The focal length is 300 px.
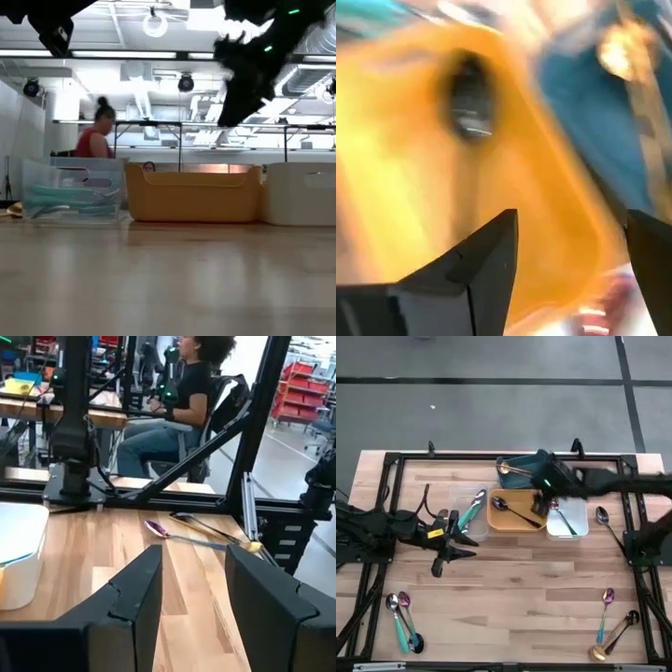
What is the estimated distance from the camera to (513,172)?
0.27 m

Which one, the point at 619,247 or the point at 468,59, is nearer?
the point at 619,247

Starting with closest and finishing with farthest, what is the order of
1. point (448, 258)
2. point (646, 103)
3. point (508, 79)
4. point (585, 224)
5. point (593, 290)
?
point (448, 258), point (593, 290), point (585, 224), point (508, 79), point (646, 103)

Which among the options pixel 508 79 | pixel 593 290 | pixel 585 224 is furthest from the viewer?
pixel 508 79

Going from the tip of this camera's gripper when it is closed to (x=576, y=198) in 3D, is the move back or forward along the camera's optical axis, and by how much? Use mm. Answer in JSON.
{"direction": "forward", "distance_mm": 95}

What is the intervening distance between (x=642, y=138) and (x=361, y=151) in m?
0.25

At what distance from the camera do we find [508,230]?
86mm

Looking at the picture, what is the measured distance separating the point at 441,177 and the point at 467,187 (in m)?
0.02

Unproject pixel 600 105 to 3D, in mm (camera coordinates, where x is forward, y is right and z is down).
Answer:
(281, 93, -61)

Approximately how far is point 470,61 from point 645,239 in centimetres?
19.5

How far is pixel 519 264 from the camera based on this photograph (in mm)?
246

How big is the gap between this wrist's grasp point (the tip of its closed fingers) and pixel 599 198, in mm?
101

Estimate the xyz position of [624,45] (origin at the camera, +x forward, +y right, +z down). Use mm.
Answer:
(246, 102, -105)

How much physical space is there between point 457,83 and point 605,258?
0.549 feet

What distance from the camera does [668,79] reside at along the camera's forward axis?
0.862ft

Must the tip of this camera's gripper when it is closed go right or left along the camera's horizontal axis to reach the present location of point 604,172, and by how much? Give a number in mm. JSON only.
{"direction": "right", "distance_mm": 40}

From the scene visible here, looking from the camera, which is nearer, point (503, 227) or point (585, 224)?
point (503, 227)

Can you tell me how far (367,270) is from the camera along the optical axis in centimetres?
24.8

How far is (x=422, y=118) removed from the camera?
0.902 feet

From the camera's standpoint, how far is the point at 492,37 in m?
0.22

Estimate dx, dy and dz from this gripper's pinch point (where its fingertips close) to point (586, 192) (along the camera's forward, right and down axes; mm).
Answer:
(89, 29, -2)

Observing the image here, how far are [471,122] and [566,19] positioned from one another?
0.17 m

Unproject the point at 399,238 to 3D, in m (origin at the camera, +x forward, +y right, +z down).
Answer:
(0.249, -0.080, 0.055)

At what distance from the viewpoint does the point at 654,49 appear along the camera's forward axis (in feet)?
0.82

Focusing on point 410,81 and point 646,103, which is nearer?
point 410,81

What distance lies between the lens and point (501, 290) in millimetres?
82
